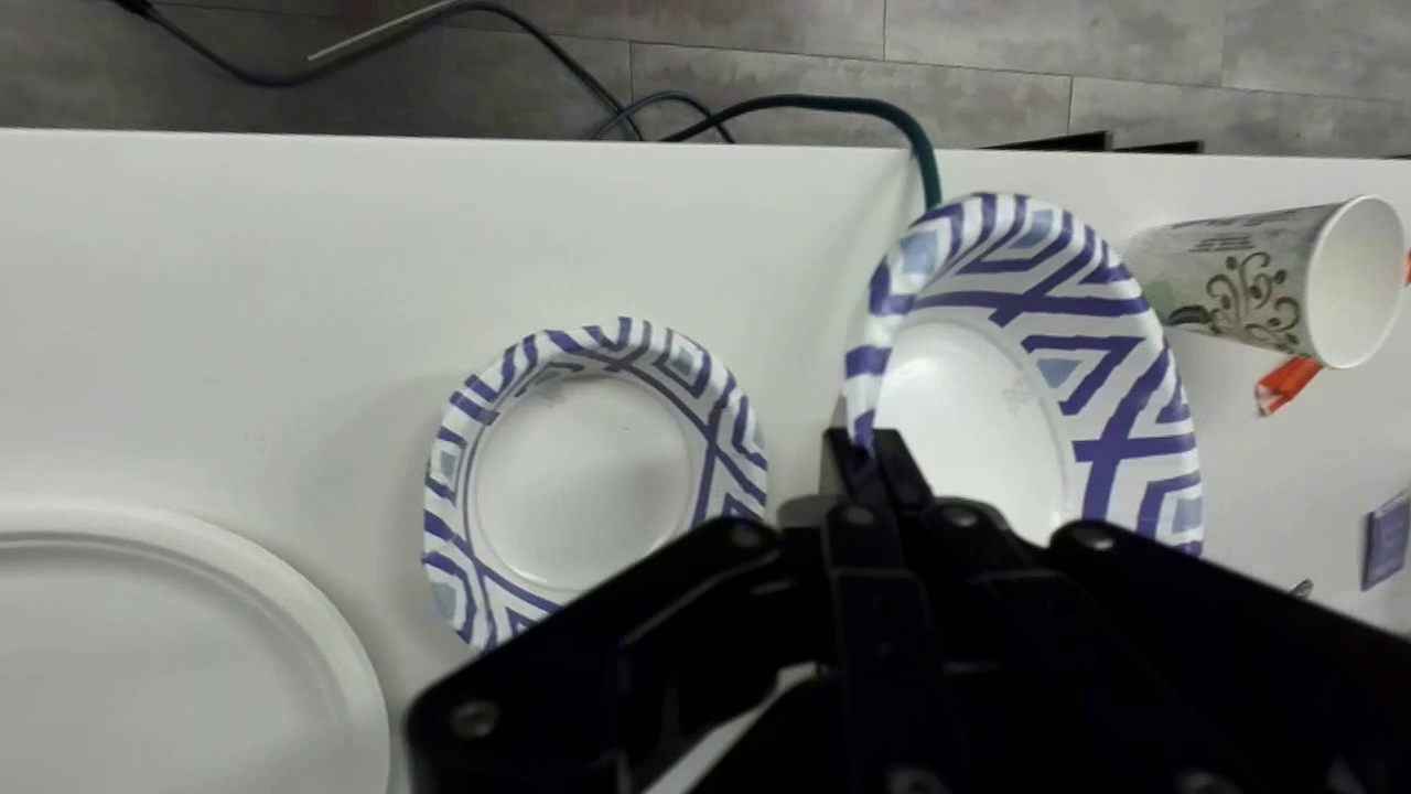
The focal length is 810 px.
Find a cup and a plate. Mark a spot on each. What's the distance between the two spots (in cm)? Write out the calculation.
Cup: pixel (1269, 280), depth ~ 40.4 cm
Plate: pixel (164, 661), depth ~ 29.6 cm
Offset in the image plane ~ 50.3 cm
Depth offset = 40.4 - 29.6 = 10.8 cm
Distance = sqrt(offset in the image plane**2 + depth offset**2) = sqrt(50.3**2 + 10.8**2) = 51.4 cm
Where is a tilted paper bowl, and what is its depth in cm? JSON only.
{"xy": [1031, 382], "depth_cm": 23.7}
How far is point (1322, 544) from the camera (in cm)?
64.8
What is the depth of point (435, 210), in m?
0.313
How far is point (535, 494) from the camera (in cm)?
34.7
